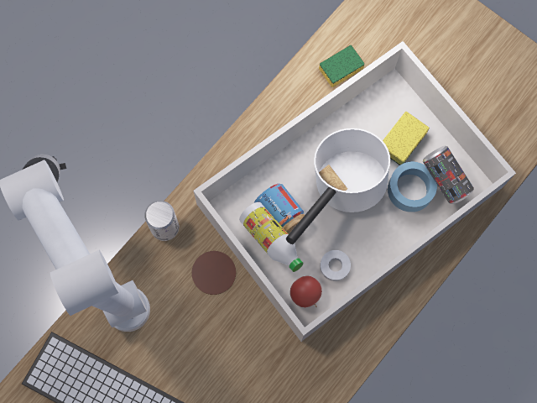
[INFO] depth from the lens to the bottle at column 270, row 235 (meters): 1.97
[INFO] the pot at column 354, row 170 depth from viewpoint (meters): 2.13
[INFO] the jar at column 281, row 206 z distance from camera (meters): 2.04
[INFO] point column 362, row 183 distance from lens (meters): 2.11
